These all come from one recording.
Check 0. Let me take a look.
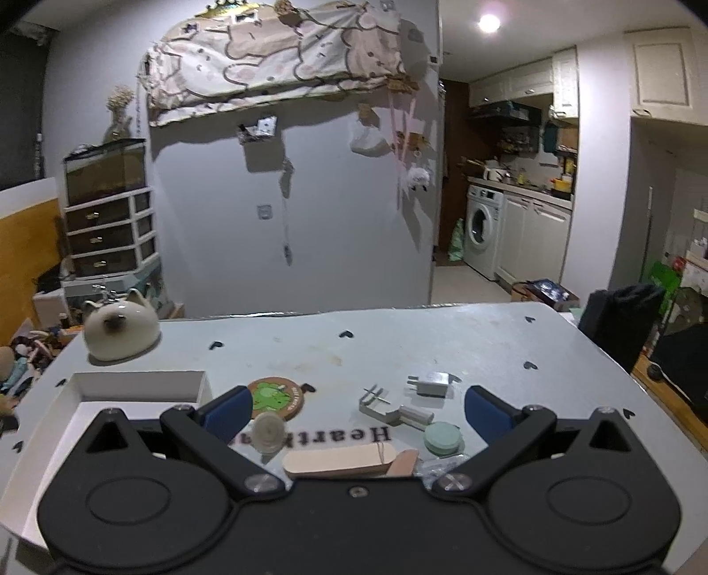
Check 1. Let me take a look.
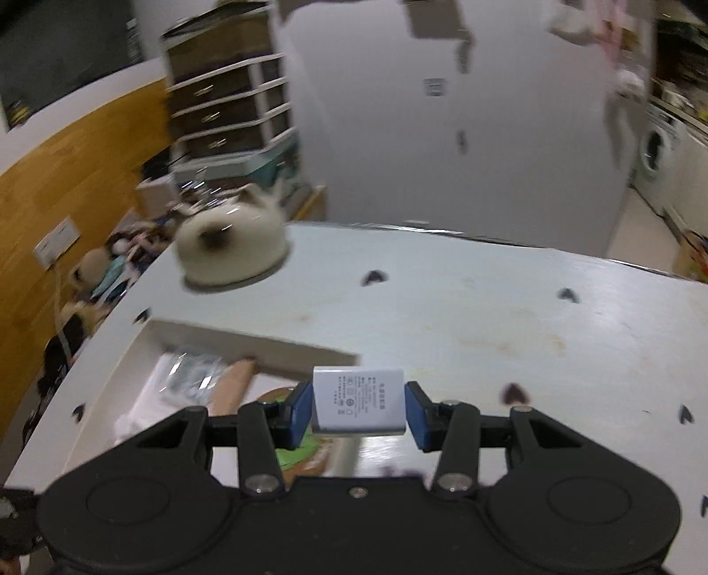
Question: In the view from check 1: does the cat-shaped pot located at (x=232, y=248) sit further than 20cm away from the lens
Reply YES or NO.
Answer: YES

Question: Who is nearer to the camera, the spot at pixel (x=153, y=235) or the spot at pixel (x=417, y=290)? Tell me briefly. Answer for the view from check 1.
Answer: Should be the spot at pixel (x=417, y=290).

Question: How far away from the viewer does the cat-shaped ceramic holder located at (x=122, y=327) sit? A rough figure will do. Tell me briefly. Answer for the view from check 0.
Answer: Depth: 50cm.

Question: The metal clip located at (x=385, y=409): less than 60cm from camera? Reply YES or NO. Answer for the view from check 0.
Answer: YES

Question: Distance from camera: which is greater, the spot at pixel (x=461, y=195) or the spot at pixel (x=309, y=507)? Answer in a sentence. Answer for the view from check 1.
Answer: The more distant is the spot at pixel (x=461, y=195).

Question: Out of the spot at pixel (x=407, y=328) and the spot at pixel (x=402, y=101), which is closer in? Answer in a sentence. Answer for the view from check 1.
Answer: It's the spot at pixel (x=407, y=328).

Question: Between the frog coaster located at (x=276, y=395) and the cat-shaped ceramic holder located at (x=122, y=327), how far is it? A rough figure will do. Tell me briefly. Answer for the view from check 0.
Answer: About 34cm apart.

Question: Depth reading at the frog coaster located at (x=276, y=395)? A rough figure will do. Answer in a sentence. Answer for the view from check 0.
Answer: It's 46cm away.

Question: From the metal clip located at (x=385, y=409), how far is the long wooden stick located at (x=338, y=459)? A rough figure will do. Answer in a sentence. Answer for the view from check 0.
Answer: I get 10cm.

